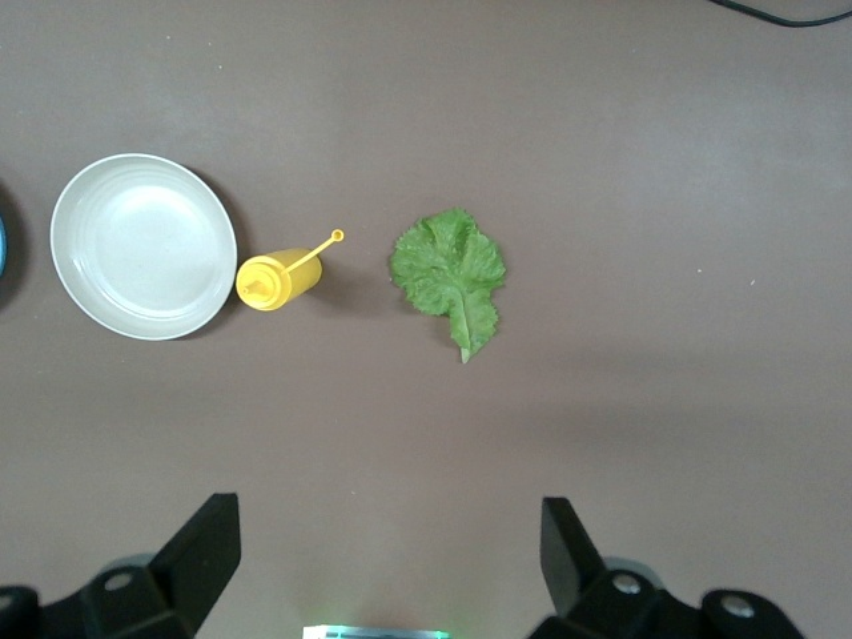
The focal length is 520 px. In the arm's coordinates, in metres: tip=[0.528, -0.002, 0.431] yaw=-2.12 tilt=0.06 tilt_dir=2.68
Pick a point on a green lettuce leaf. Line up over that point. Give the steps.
Green lettuce leaf: at (447, 266)
Going straight down, the gripper lands at: (414, 309)
Offset right in the image ≈ 0.038 m
Offset up in the image ≈ 0.047 m
Image right, in the arm's axes = (cos(yaw), sin(yaw)) = (cos(-2.12), sin(-2.12)) = (-0.522, -0.853)
Image up, in the arm's axes = (-sin(yaw), cos(yaw)) = (0.853, -0.522)
Move = offset right × image right + offset up × image up = 0.038 × (-0.522, -0.853) + 0.047 × (0.853, -0.522) = (0.020, -0.057) m
Target = tip + move = (0.528, -0.002) + (0.020, -0.057) = (0.548, -0.059) m
Distance to move = √(0.020² + (-0.057)²) = 0.060 m
Lined up to begin with (within 0.02 m)? 0.060 ≥ 0.02, so no
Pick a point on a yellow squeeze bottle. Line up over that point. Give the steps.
Yellow squeeze bottle: at (273, 278)
Going straight down, the gripper lands at: (414, 309)
Offset right in the image ≈ -0.114 m
Offset up in the image ≈ 0.049 m
Image right, in the arm's axes = (cos(yaw), sin(yaw)) = (cos(-2.12), sin(-2.12)) = (-0.522, -0.853)
Image up, in the arm's axes = (-sin(yaw), cos(yaw)) = (0.853, -0.522)
Move = offset right × image right + offset up × image up = -0.114 × (-0.522, -0.853) + 0.049 × (0.853, -0.522) = (0.101, 0.072) m
Target = tip + move = (0.528, -0.002) + (0.101, 0.072) = (0.629, 0.070) m
Distance to move = √(0.101² + 0.072²) = 0.124 m
Lined up to begin with (within 0.02 m)? 0.124 ≥ 0.02, so no
